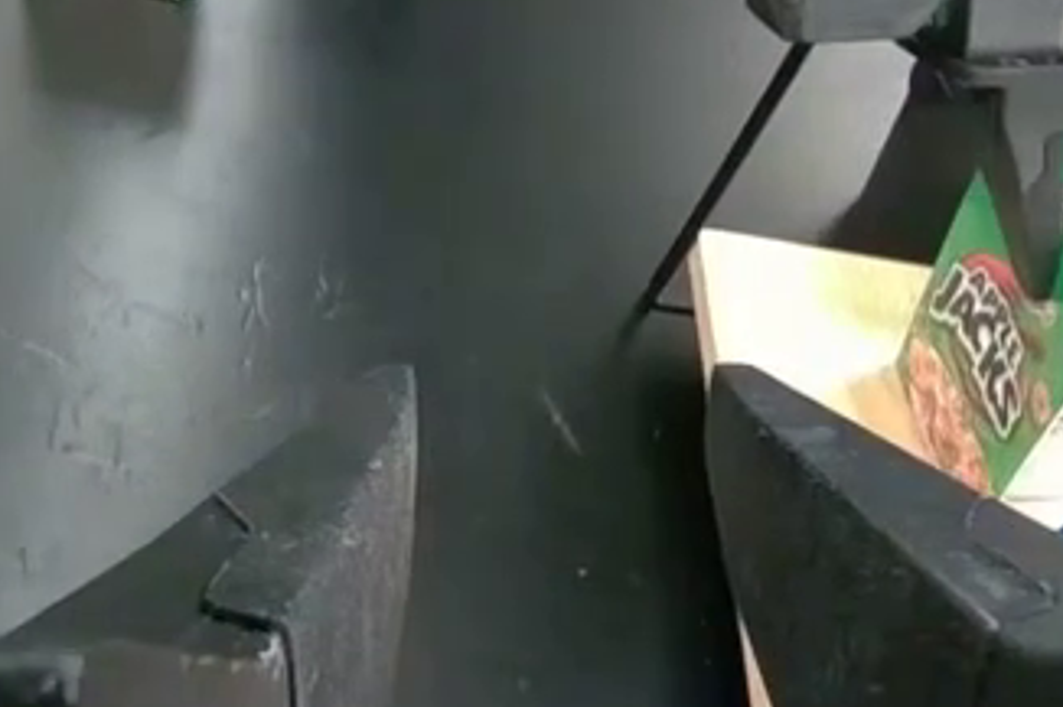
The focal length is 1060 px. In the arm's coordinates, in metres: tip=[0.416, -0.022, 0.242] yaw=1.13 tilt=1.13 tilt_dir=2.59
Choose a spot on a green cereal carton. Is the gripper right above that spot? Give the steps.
Green cereal carton: pixel (1054, 382)
Going straight down, the gripper lands: below the image
Error right in the image ≈ 0.160 m
Error up in the image ≈ 0.099 m
Image right, in the arm's axes = (cos(yaw), sin(yaw)) = (cos(1.13), sin(1.13)) = (0.427, 0.904)
Image up, in the arm's axes = (-sin(yaw), cos(yaw)) = (-0.904, 0.427)
Move = error right · image right + error up · image up = 0.160 · (0.427, 0.904) + 0.099 · (-0.904, 0.427) = (-0.021, 0.187) m
Target = tip + move = (0.416, -0.022) + (-0.021, 0.187) = (0.395, 0.165) m
Distance to move = √((-0.021)² + 0.187²) = 0.188 m
Lined up (within 0.02 m)? 0.188 ≥ 0.02, so no
